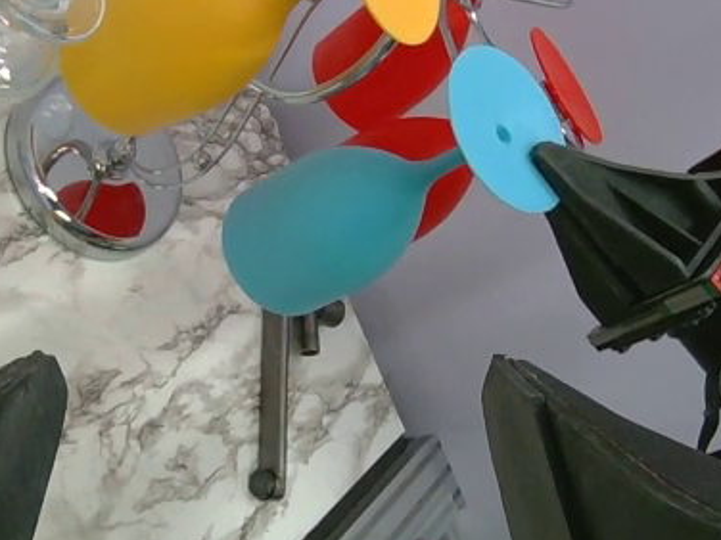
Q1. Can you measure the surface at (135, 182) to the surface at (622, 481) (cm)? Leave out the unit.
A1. 53.3

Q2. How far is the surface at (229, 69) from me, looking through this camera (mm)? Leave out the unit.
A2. 334

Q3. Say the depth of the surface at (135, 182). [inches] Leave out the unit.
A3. 22.6

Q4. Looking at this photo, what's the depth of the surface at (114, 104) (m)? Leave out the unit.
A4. 0.350

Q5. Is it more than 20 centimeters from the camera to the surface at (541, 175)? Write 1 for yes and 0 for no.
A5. 1

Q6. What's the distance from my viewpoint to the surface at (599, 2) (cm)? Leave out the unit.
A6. 62.0

